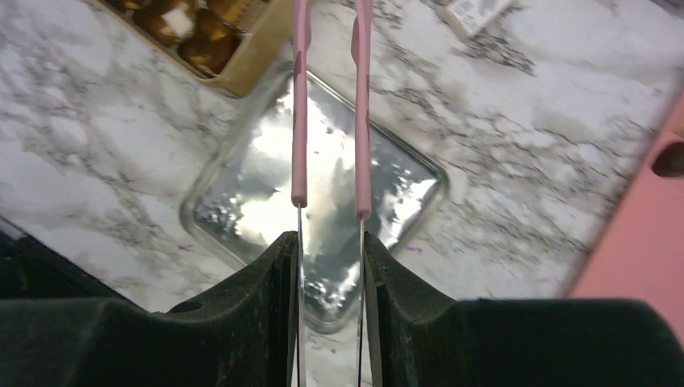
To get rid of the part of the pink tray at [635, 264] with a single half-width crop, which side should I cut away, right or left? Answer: Right.
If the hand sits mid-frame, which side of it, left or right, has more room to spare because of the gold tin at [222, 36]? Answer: Right.
